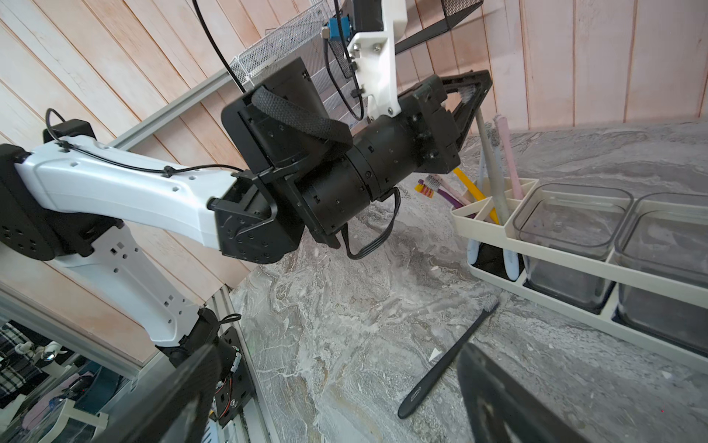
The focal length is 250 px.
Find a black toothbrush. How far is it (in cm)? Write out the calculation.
Location: (416, 395)
Edge pixels: (398, 417), (498, 299)
Size in pixels = √((498 − 398)² + (417 − 299)²) = 155 px
Physical size ≈ 18.7 cm
Distance = focal length × physical size ÷ size in pixels = 250 × 18.7 ÷ 155 = 30.2 cm
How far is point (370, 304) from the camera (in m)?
0.440
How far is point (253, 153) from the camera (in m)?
0.190
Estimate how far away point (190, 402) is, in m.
0.079
